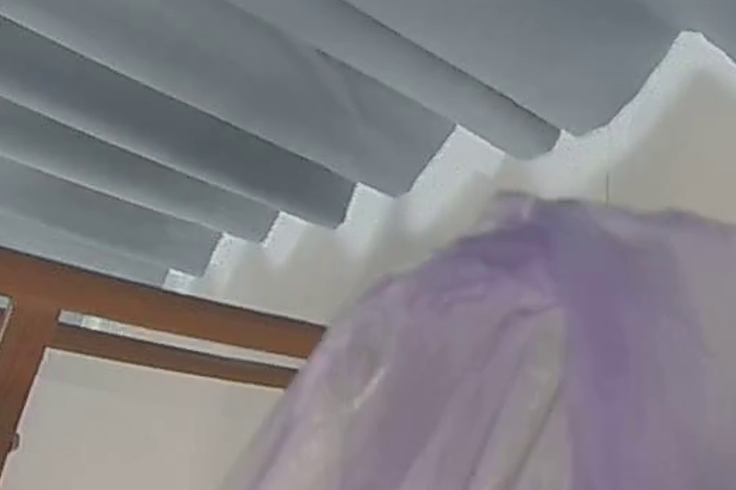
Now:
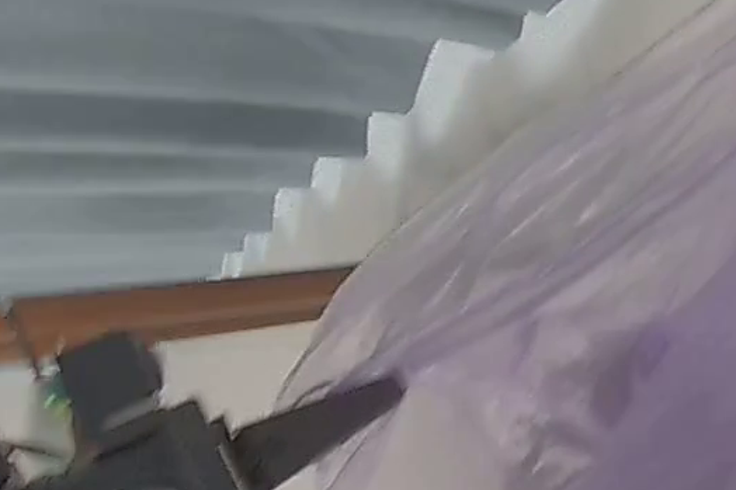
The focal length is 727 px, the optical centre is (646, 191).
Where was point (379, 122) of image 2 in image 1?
[365, 196]
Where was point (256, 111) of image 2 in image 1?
[250, 145]
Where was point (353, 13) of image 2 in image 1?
[406, 76]
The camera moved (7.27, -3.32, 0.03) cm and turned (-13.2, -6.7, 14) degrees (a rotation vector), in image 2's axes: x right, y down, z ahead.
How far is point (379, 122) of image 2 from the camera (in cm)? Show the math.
In image 1: (365, 196)
Lens distortion: too large to triangulate
Depth by eye ≈ 85.9 cm
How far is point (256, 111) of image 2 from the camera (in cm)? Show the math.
In image 1: (250, 145)
Lens distortion: too large to triangulate
Depth by eye ≈ 72.4 cm
